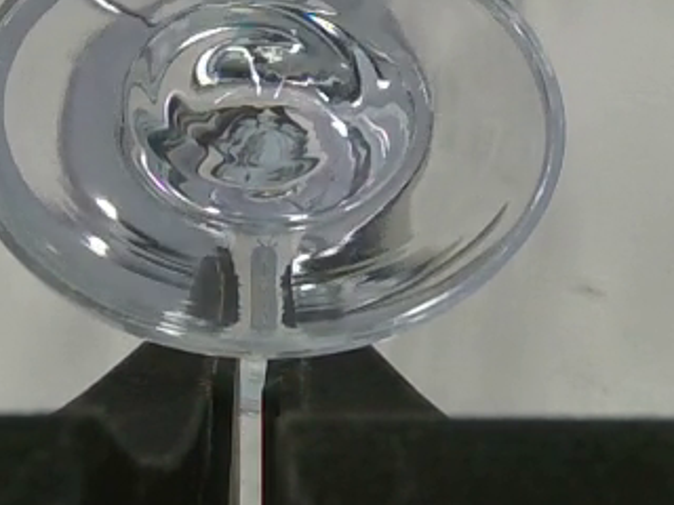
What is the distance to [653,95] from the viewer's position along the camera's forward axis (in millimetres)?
420

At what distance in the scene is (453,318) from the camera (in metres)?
0.373

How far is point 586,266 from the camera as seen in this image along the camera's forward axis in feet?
1.251

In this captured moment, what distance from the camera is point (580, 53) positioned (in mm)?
433

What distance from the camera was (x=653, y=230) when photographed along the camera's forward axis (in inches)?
15.27

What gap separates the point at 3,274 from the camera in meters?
0.385

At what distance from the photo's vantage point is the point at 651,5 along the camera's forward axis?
0.446 m
